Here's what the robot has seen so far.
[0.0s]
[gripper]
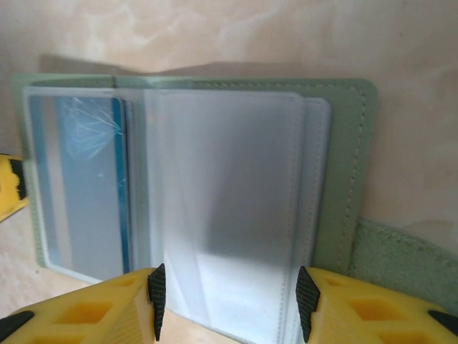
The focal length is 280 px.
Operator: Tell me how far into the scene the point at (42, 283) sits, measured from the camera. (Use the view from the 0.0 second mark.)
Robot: Close to 0.203 meters.
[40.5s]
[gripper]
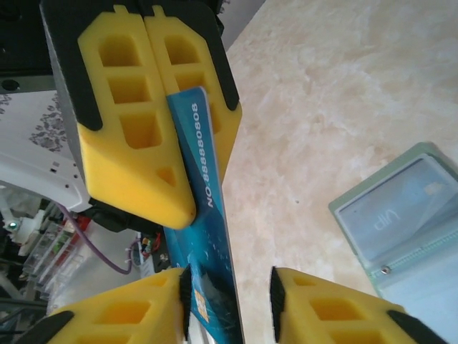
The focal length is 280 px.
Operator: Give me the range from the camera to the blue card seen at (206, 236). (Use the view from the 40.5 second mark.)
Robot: Approximately 0.087 meters.
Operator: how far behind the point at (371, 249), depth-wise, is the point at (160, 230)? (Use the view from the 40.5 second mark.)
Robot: 0.272 meters farther.
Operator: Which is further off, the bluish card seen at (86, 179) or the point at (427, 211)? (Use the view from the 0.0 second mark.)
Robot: The bluish card seen at (86, 179) sits farther back.
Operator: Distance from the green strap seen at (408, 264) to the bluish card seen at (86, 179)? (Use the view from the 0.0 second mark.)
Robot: Straight line: 0.128 meters.
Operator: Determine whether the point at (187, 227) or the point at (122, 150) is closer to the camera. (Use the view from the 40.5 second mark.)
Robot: Looks like the point at (122, 150).
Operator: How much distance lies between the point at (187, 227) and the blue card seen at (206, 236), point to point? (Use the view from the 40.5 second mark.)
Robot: They're about 0.013 meters apart.
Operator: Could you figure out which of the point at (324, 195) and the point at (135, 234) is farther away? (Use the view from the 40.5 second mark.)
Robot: The point at (135, 234) is further away.
